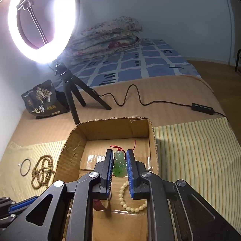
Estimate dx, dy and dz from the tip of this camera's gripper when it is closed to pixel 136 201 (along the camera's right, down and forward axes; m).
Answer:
(0.027, 0.100, 0.033)

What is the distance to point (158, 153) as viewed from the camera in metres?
0.216

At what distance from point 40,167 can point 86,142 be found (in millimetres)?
183

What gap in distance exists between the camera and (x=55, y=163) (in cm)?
26.0

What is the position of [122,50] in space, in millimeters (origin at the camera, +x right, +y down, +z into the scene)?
(19, -606, 858)

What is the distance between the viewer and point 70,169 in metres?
0.207

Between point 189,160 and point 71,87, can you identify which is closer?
point 189,160

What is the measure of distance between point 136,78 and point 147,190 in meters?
0.461

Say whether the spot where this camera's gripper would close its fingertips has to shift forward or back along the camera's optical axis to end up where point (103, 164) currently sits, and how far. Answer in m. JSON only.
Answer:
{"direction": "back", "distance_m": 0.035}

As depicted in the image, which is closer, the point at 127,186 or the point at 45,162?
the point at 127,186

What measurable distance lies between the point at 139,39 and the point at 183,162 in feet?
3.172

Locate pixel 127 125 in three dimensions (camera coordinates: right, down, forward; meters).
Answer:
(0.014, 0.009, 0.228)

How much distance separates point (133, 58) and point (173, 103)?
52.1 centimetres

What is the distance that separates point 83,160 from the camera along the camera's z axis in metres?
0.242

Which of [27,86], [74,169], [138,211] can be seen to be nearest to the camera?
[138,211]

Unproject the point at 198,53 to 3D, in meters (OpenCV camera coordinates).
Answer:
(1.072, -0.931, 1.087)

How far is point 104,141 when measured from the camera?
0.868 feet

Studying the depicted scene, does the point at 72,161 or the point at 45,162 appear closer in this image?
the point at 72,161

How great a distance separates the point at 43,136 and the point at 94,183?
39.3cm

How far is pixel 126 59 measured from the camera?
694 mm

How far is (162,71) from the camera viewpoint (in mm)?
463

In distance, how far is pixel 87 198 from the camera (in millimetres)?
53

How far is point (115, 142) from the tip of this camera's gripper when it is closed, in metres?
0.129

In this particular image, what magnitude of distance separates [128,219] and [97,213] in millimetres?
58

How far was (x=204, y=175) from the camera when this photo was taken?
0.152m

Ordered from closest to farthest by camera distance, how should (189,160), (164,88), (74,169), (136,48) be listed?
(189,160)
(74,169)
(164,88)
(136,48)

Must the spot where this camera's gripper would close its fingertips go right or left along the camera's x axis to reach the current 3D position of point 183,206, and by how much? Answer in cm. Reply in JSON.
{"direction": "right", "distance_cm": 3.5}
